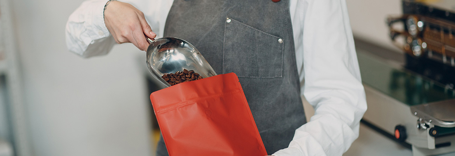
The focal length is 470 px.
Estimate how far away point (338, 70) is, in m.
1.073
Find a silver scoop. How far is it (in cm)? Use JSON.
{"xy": [175, 58], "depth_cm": 101.2}
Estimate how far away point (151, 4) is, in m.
1.277
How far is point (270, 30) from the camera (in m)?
1.157
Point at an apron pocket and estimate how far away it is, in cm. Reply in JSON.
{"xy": [251, 51], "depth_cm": 117.5}
